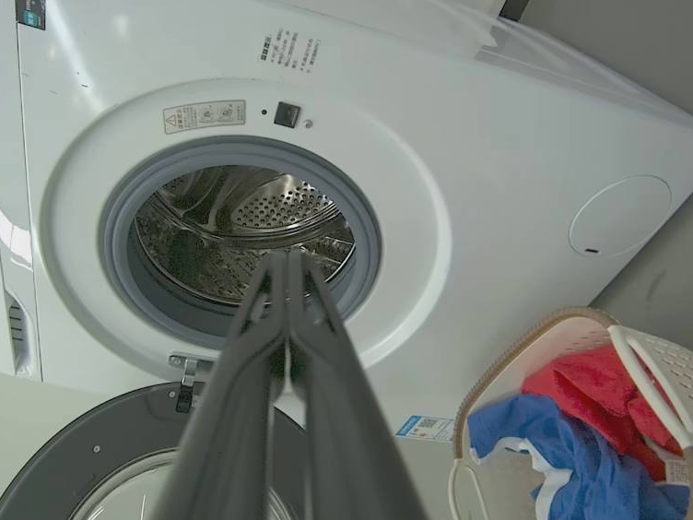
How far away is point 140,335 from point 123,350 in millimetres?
36

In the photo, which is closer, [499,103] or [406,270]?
[499,103]

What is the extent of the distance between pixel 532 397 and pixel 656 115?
0.344 meters

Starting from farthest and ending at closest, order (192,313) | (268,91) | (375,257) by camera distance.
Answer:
(192,313), (375,257), (268,91)

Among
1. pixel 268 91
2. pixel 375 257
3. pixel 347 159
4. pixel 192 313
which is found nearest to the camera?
pixel 268 91

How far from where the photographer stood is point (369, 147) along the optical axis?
18.34 inches

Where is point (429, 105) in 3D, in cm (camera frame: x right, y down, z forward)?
(7.5, -14.2, 42.6)

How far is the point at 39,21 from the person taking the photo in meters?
0.324

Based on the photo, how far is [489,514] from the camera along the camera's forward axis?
1.955 ft

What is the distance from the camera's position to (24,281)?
50.2 centimetres

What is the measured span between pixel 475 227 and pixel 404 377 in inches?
11.04

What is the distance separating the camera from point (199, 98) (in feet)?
1.330

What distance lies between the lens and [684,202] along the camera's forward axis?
0.583 m

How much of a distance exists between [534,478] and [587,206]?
0.366 metres

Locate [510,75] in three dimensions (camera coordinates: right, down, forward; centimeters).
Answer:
(14.3, -16.5, 42.1)

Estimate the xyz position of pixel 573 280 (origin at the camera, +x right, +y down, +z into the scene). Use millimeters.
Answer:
(278, 25, 610)

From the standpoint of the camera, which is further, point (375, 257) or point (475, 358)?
point (475, 358)

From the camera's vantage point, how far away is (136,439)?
1.860 feet

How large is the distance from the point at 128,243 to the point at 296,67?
1.022 ft

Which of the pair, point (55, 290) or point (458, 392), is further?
point (458, 392)

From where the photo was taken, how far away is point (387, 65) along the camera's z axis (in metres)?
0.396

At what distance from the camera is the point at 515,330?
66.0 centimetres

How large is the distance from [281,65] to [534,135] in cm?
25.3
